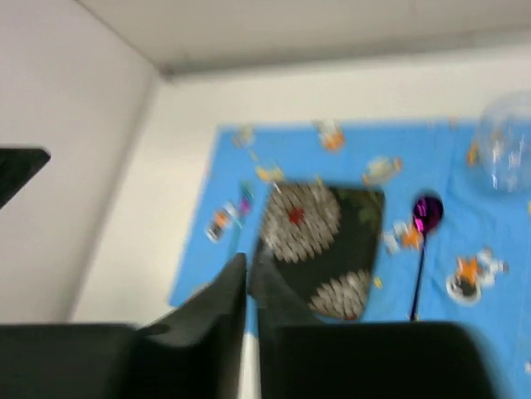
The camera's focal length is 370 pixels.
i need the depth for the spoon
Answer: 527mm
How far off is the blue cloth at <510, 317> from the hand's fingertips?
Answer: 428mm
how far is the spoon off the gripper centerline, left or right?
Answer: 243mm right
